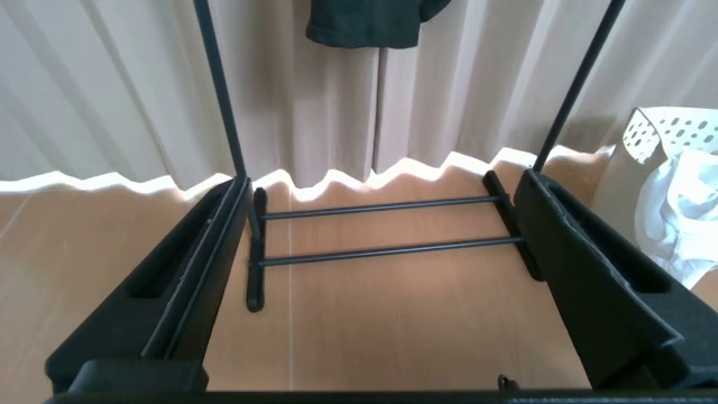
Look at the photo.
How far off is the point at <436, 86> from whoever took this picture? Looks like 40.5 inches.
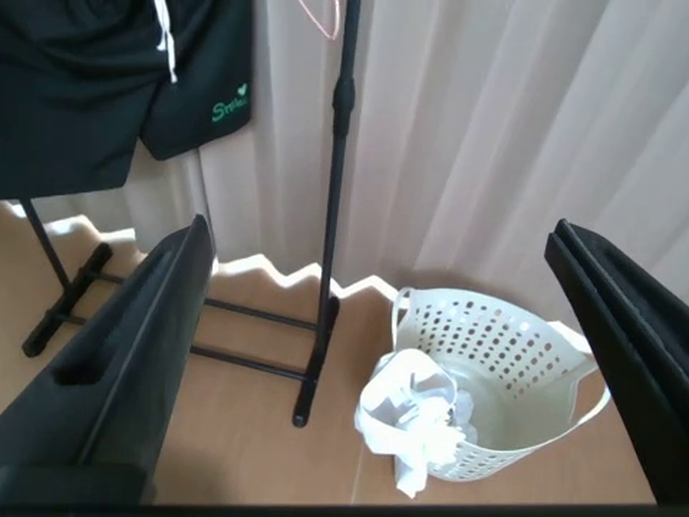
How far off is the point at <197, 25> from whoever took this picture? Looks like 29.1 inches.
